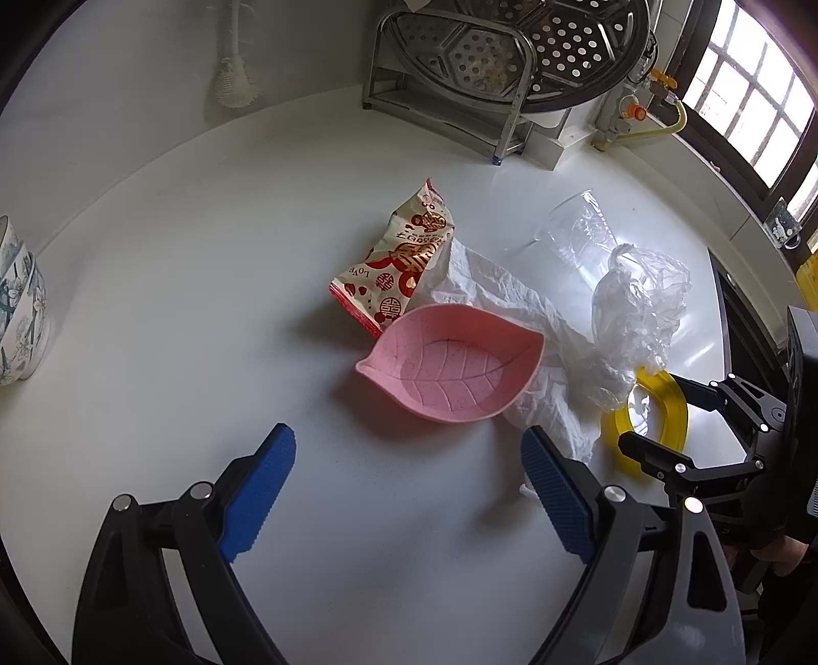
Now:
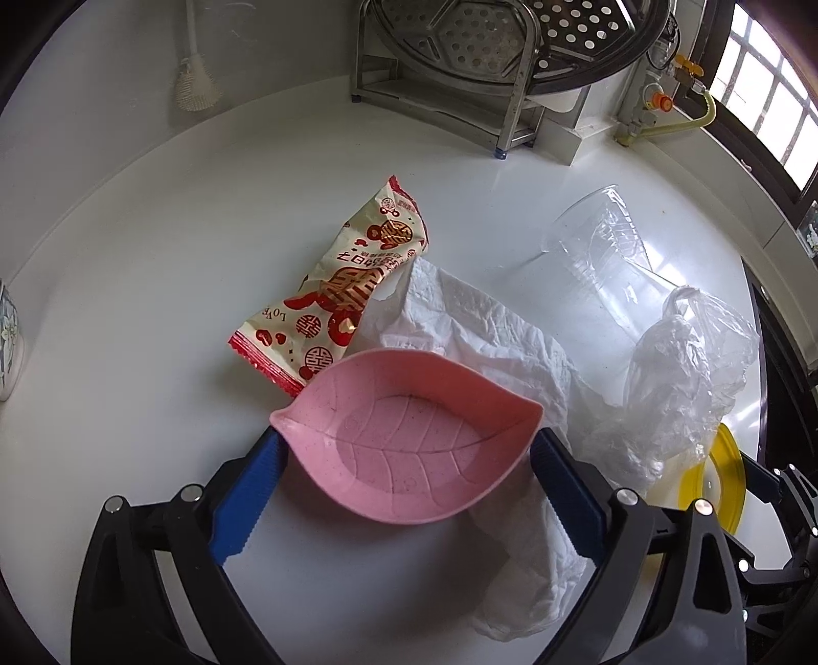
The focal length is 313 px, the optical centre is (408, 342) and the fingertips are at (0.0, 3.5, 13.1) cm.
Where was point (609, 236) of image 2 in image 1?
[585, 227]
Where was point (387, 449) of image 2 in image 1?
[440, 380]
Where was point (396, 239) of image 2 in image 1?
[434, 225]
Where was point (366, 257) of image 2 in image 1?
[417, 237]
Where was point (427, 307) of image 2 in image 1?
[461, 273]
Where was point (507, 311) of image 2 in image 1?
[513, 278]
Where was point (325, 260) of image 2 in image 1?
[387, 237]
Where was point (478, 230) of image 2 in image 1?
[485, 222]
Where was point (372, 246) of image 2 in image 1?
[418, 230]
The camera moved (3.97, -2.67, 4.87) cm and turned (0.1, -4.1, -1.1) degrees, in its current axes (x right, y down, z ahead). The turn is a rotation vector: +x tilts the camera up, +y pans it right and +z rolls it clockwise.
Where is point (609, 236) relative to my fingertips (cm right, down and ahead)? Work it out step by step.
Same point in image 1: (585, 227)
Lens distortion: too large to triangulate
Depth ≈ 14.2 cm
Right of the camera ≈ 11.2 cm
Down from the camera ≈ -6.0 cm
From the fingertips = (right, down, depth) - fingertips = (11.2, -6.0, 14.2) - (0.0, 3.5, 13.1) = (11.2, -9.5, 1.1) cm
Between the fingers? no
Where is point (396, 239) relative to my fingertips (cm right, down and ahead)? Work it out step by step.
Same point in image 1: (434, 225)
Lens distortion: small
Corrected for the turn = (434, 225) rotated by (-0.1, 4.1, 1.1) degrees = (459, 225)
Disparity in x = 459 - 396 = 63 px
Pixels from centre = 459 - 408 = 51 px
Depth = (focal length × move right - pixels from centre × move ahead) / disparity = (313 × 3.97 - 51 × 4.87) / 63 = (1242.61 - 248.37) / 63 = 994.24 / 63 = 15.8 cm
Right of the camera ≈ -0.6 cm
Down from the camera ≈ -5.4 cm
From the fingertips = (right, down, depth) - fingertips = (-0.6, -5.4, 15.8) - (0.0, 3.5, 13.1) = (-0.6, -8.9, 2.7) cm
Between the fingers? no
